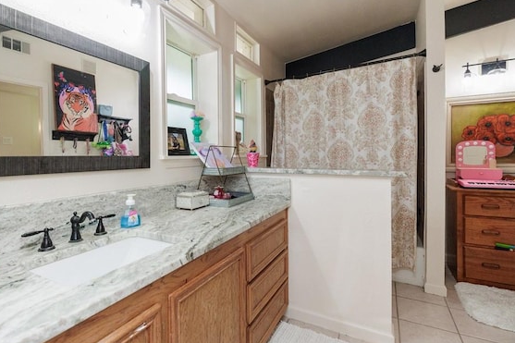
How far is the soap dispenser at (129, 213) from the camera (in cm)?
126.4
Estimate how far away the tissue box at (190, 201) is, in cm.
162.2
